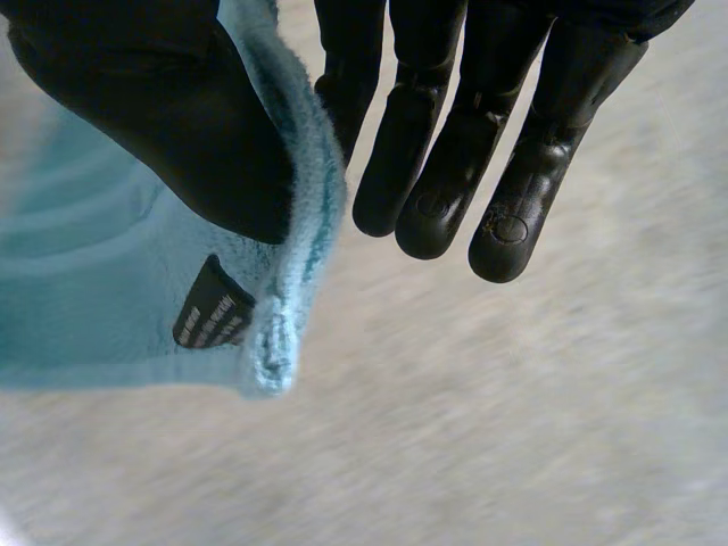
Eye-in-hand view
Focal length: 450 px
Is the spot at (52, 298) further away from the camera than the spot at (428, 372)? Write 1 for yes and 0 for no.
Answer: 0
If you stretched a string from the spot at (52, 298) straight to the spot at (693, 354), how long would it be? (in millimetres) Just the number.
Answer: 984
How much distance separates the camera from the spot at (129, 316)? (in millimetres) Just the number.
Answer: 530
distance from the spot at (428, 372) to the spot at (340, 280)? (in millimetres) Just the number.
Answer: 191
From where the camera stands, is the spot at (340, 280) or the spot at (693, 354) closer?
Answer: spot at (340, 280)
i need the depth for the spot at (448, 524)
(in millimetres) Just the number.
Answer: 688
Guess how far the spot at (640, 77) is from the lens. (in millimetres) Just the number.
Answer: 705
